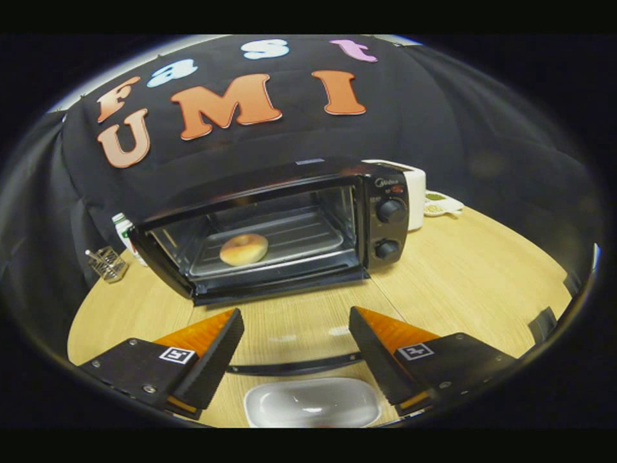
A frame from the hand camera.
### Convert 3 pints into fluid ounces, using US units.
Three US pints equal 48 US fluid ounces.

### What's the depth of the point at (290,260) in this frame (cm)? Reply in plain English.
The photo places the point at (290,260) at a depth of 28.9 cm.

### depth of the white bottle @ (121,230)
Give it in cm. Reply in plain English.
Relative to the camera, the white bottle @ (121,230) sits at a depth of 38.3 cm.

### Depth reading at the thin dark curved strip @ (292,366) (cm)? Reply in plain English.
Relative to the camera, the thin dark curved strip @ (292,366) sits at a depth of 19.6 cm.

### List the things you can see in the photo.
There is a countertop oven, a round bread-like item, a white dish, a white bottle, large letters on a black cloth, a wooden table and two gripper fingers.

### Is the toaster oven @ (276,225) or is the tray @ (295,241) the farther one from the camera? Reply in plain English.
Of the toaster oven @ (276,225) and the tray @ (295,241), the one with the larger depth is the toaster oven.

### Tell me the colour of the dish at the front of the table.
The dish is white.

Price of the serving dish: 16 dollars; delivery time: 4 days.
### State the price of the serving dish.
16 dollars

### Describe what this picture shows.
A wide-angle view from a gripper shows a countertop oven with a round bread-like item inside, standing on a wooden table in front of a black cloth with letters on it.

